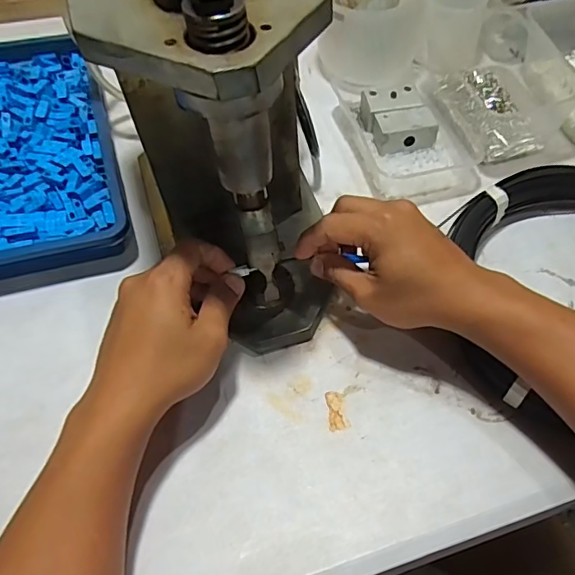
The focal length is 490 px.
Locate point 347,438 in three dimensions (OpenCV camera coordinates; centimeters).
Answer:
(4.6, 11.5, 35.8)

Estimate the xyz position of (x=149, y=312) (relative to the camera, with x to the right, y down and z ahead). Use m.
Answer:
(-0.086, 0.019, 0.330)

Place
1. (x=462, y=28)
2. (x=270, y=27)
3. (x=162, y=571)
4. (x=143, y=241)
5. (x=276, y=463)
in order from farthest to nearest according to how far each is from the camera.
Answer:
(x=462, y=28), (x=143, y=241), (x=276, y=463), (x=162, y=571), (x=270, y=27)

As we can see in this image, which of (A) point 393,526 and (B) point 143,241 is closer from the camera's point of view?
(A) point 393,526

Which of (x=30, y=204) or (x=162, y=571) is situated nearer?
(x=162, y=571)

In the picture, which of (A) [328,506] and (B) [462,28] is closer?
(A) [328,506]

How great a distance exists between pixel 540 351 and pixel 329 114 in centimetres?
40.1

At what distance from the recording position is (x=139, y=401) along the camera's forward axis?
1.022 ft

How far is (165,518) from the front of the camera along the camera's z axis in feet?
1.085

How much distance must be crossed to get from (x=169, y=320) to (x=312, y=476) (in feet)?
0.481

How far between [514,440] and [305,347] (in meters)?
0.183

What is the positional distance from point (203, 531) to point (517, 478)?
225 millimetres

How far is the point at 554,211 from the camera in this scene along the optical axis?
0.492m

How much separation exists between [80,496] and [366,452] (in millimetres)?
188

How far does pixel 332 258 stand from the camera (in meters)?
0.392

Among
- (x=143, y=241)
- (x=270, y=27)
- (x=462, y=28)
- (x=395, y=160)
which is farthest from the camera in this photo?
(x=462, y=28)

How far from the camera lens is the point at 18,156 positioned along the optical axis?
541mm

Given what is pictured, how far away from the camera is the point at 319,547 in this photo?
30.8 centimetres

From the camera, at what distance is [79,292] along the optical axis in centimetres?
46.8

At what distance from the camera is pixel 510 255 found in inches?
18.23

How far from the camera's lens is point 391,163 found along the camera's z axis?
1.809 ft

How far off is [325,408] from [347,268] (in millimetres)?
110

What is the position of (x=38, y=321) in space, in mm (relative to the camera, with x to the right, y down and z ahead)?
(-208, 33, 450)
